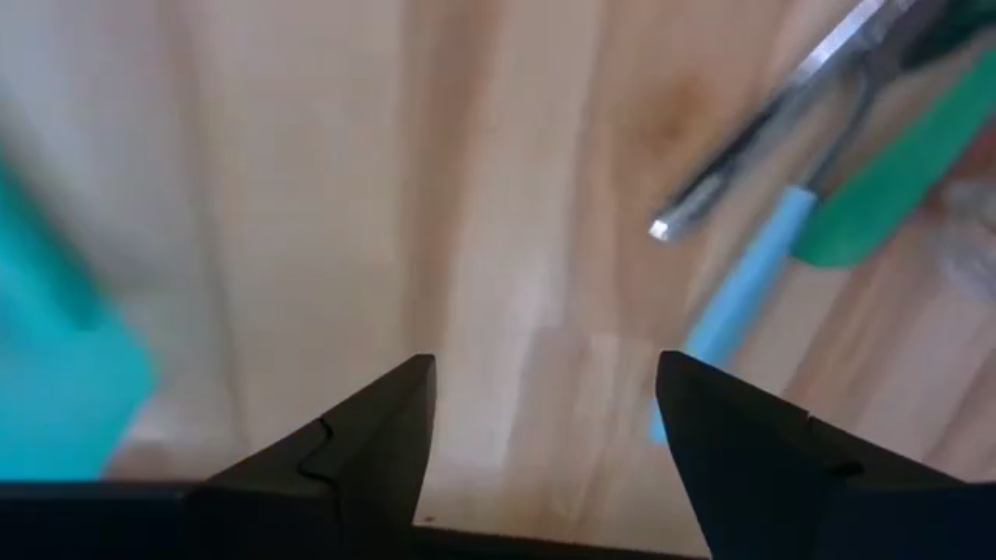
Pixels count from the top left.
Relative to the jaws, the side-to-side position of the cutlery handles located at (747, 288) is 6.1 centimetres to the right.
